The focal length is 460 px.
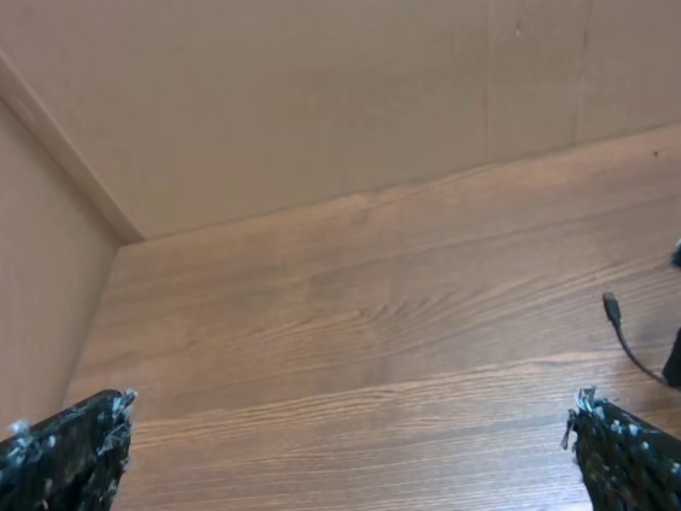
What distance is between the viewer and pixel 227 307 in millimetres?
748

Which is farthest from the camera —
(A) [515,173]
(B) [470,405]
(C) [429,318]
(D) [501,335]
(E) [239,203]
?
(E) [239,203]

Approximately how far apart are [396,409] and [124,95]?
599 millimetres

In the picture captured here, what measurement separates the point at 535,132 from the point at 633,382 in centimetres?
43.1

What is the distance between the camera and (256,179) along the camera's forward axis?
2.697 ft

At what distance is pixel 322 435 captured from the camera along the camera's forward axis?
570 millimetres

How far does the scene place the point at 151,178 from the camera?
2.672 ft

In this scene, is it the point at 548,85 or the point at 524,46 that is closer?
the point at 524,46

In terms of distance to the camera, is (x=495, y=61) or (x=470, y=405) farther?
(x=495, y=61)

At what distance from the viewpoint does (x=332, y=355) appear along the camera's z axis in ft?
2.098

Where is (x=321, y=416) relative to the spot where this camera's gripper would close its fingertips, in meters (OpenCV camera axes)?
(-0.027, 0.170, 0.490)

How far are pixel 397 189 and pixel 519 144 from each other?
0.222 m

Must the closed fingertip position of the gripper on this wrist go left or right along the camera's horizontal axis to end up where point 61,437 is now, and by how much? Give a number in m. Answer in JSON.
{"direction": "left", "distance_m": 0.048}

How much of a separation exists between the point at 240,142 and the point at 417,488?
57.2cm

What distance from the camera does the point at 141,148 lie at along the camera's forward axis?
77.1cm

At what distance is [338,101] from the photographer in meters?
0.715

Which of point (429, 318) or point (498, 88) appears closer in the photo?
point (429, 318)

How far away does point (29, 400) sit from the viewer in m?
0.681

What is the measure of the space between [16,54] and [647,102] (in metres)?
0.952

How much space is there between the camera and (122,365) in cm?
72.7

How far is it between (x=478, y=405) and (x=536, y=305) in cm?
16.1

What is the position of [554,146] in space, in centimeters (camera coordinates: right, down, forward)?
(36.8, -18.7, 77.8)

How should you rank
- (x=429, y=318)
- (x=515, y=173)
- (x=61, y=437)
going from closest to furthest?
(x=61, y=437) → (x=429, y=318) → (x=515, y=173)

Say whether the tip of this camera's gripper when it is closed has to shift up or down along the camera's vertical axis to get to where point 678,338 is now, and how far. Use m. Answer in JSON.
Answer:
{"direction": "down", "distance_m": 0.038}

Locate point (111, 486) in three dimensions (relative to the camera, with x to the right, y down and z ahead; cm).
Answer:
(-4.4, 4.4, 9.0)

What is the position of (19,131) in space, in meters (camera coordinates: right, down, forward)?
(-0.521, -0.201, 0.764)

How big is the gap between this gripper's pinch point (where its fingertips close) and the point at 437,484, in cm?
47.1
